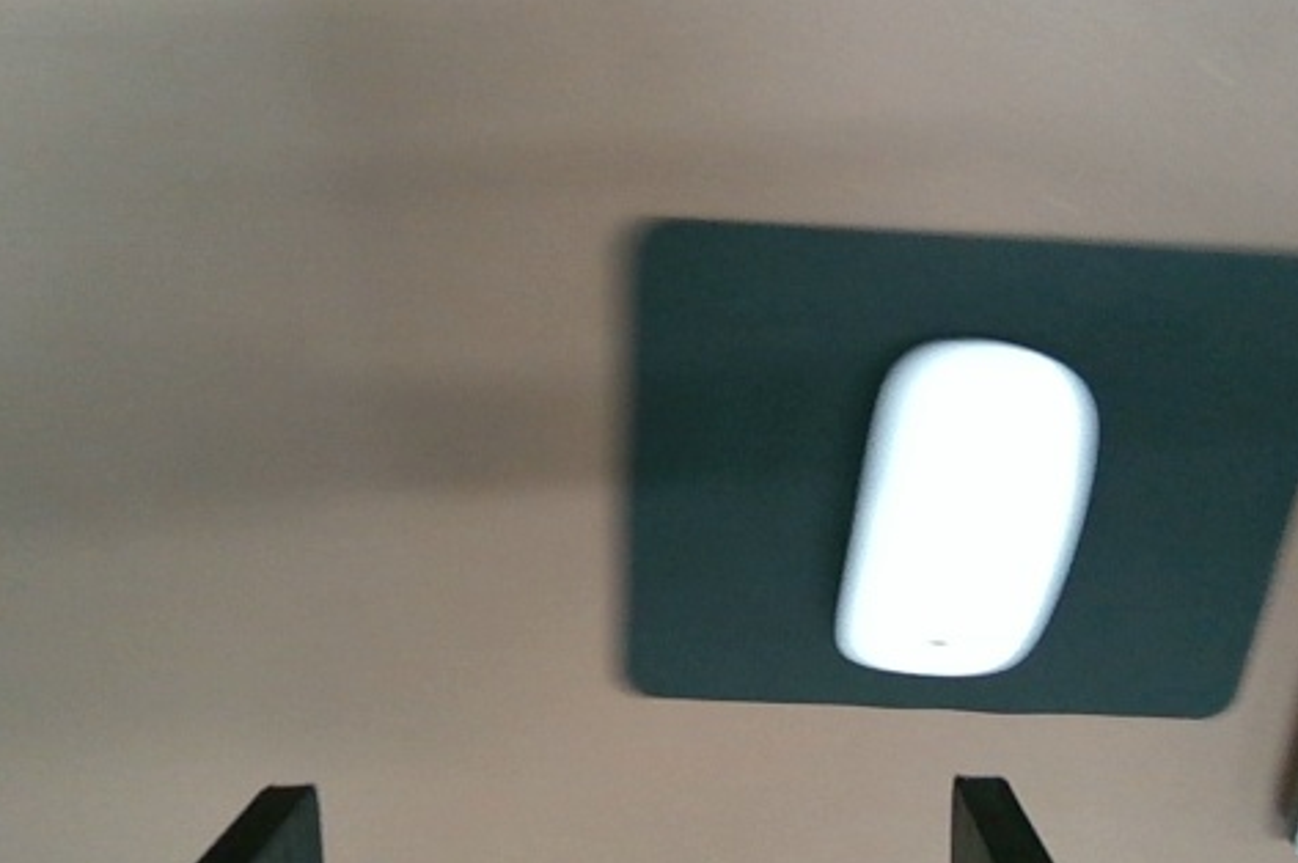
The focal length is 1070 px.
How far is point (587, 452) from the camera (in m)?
0.319
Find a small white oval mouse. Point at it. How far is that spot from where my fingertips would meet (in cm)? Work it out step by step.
Where the fingertips would meet: at (642, 799), depth ≈ 16.4 cm
Small white oval mouse: at (985, 427), depth ≈ 29.4 cm
Forward = object depth - fingertip depth = 29.4 - 16.4 = 13.0 cm
Right of the fingertips ≈ 8.6 cm
Down from the fingertips ≈ -5.4 cm
Total distance = sqrt(forward^2 + right^2 + down^2) = sqrt(13.0^2 + 8.6^2 + (-5.4)^2) = 16.5 cm
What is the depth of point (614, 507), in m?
0.327
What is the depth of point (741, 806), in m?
0.376
